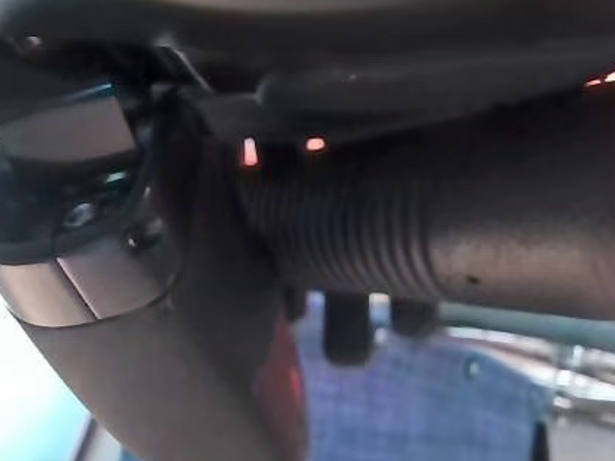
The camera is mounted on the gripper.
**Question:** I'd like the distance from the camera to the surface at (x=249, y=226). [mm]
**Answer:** 70 millimetres.

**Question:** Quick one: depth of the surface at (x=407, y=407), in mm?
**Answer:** 248 millimetres.

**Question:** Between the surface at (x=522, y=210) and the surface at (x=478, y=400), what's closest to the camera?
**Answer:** The surface at (x=522, y=210).

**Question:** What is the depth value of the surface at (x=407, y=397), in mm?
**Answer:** 250 millimetres.

